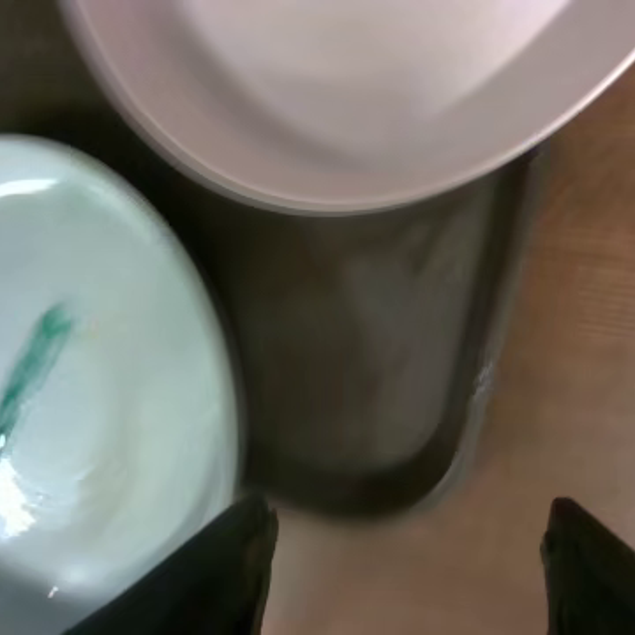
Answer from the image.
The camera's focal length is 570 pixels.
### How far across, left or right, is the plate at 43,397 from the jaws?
Left by 14.3 centimeters.

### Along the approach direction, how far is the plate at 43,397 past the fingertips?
11.7 centimeters.

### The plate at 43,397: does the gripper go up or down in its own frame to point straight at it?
Down.

